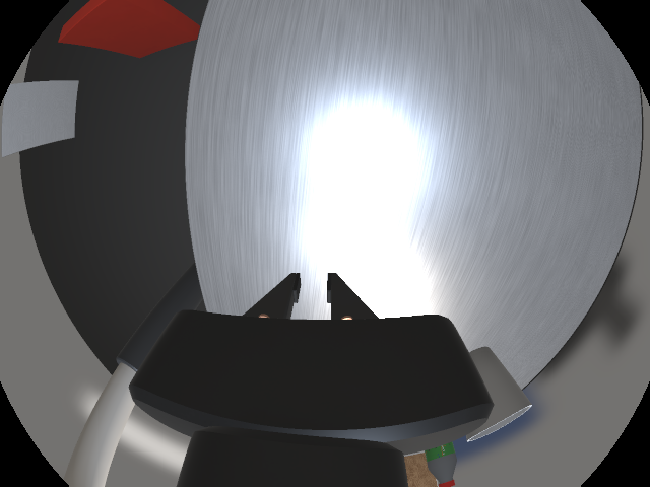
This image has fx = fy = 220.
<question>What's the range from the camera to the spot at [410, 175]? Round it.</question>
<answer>13 cm</answer>
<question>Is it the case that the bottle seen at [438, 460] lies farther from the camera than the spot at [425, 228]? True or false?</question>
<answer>True</answer>
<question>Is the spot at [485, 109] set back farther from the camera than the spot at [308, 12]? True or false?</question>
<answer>True</answer>
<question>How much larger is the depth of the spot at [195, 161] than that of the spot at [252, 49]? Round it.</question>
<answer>3 cm</answer>
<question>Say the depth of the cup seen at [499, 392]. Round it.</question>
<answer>14 cm</answer>
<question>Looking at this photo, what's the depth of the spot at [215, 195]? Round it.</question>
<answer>14 cm</answer>
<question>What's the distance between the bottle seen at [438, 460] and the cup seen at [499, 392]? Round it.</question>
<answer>24 cm</answer>
